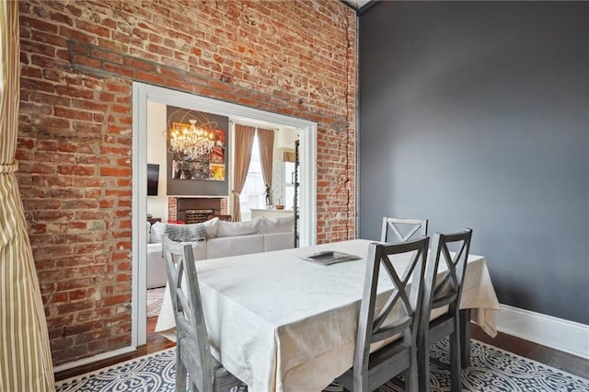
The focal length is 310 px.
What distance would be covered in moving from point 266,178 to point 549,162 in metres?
6.87

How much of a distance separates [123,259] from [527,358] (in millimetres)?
3176

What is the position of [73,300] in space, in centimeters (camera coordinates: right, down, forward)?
(-157, 74, 217)

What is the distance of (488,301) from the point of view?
6.94 ft

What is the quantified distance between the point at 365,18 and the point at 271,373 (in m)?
4.45

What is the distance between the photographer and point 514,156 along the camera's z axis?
2748 mm

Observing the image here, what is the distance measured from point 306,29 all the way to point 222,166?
5.02 m

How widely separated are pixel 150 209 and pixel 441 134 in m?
6.33

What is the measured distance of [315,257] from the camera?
2094 millimetres

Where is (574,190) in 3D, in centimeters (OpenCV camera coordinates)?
(222, -5, 243)

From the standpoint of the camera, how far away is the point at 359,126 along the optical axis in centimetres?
423

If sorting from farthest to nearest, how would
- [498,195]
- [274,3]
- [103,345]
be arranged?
[274,3], [498,195], [103,345]

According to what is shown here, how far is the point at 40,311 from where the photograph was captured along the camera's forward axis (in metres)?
1.32

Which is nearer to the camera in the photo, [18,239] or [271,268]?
[18,239]

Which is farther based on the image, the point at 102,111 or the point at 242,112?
the point at 242,112

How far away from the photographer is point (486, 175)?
2945 millimetres

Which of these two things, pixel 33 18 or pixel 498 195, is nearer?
pixel 33 18

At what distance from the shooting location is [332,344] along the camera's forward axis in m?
1.25

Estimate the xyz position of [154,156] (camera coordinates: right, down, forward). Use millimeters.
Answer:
(-3328, -928, 7266)

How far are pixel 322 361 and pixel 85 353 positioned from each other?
1952 millimetres

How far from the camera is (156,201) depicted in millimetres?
7258

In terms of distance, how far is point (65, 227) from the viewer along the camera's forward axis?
215 cm

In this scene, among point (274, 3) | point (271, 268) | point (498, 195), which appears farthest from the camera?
point (274, 3)
